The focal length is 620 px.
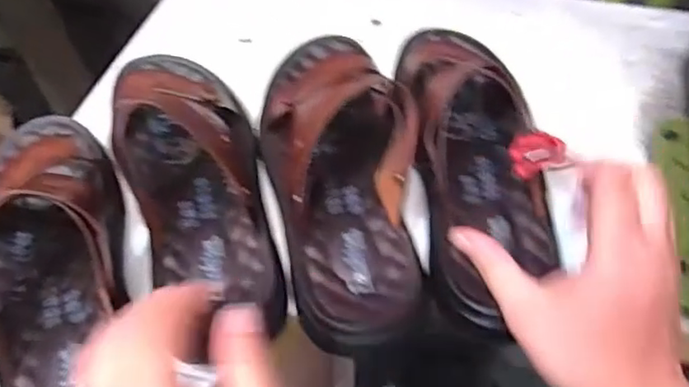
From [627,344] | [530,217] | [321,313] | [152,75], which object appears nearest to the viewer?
[627,344]

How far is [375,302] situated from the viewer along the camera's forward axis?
1.324ft

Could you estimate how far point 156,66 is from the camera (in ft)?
1.822

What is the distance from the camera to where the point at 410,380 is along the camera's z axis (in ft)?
3.552

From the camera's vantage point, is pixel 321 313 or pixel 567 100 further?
pixel 567 100

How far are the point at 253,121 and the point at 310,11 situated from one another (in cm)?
18.1

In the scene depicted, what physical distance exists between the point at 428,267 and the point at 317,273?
86 mm

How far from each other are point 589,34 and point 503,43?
0.084m

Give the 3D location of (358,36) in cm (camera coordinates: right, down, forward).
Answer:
(1.4, -15.9, 63.2)

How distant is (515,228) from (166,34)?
397 millimetres

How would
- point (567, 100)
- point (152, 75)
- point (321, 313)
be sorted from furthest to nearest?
point (567, 100), point (152, 75), point (321, 313)

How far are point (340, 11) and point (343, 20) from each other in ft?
0.047

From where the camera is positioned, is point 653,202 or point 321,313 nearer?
point 653,202

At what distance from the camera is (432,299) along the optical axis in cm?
43.2

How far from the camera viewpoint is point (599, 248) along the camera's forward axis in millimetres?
299

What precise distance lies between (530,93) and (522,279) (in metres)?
0.311

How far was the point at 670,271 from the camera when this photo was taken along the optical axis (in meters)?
0.299

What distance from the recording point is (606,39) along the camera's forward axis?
0.610m

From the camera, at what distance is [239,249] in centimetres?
43.8

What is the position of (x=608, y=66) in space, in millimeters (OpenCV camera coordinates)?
(252, -121, 593)

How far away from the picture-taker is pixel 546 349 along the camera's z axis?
1.028ft

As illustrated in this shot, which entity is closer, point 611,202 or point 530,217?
point 611,202

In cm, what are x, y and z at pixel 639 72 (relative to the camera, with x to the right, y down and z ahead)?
(27.5, -11.3, 58.0)
